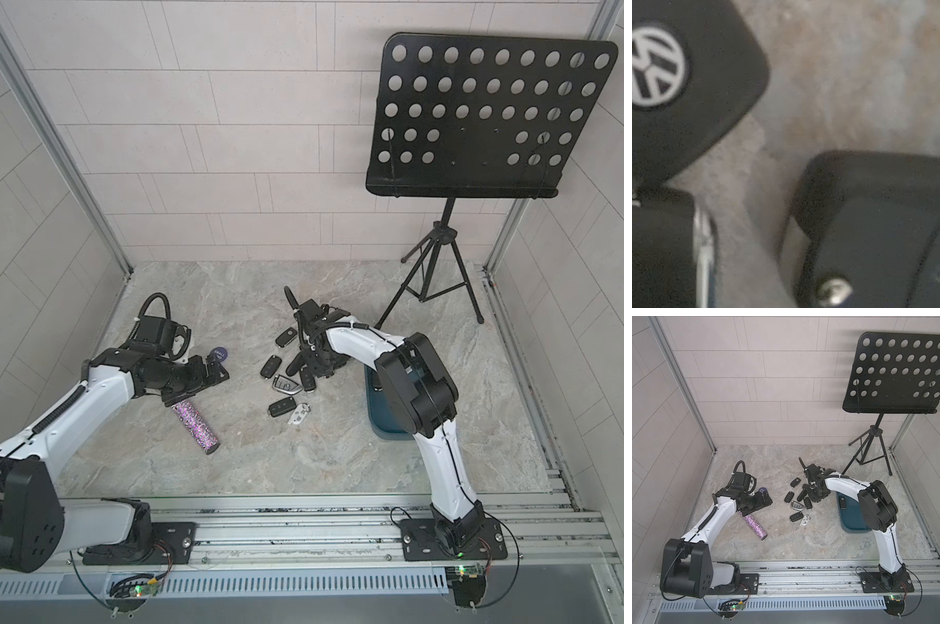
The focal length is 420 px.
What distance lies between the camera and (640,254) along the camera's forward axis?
0.075m

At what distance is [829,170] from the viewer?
0.091 m

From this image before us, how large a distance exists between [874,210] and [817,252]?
12 millimetres

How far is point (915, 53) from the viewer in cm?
10.7

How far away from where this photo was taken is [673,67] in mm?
68

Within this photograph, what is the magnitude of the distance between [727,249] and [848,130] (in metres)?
0.037

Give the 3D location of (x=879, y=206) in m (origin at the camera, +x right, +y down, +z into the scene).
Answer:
(0.015, 0.008, 0.091)

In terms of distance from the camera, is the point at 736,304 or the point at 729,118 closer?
the point at 729,118

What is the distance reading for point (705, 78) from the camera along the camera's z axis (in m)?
0.071

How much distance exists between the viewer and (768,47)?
9.3 centimetres

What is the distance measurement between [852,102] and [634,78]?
0.054 m

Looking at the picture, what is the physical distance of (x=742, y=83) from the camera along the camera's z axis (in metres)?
0.073

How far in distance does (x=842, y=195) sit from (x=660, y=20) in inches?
1.78

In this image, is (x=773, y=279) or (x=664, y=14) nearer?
(x=664, y=14)

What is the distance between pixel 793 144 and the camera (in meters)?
0.102

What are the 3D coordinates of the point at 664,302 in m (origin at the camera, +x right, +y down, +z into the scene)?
(-0.022, 0.025, 0.077)

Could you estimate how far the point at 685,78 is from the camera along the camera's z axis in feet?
0.226

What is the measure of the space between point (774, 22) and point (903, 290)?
0.180ft

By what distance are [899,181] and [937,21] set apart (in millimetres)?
36

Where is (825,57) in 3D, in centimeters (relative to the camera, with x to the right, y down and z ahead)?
(0.8, -1.9, 9.9)
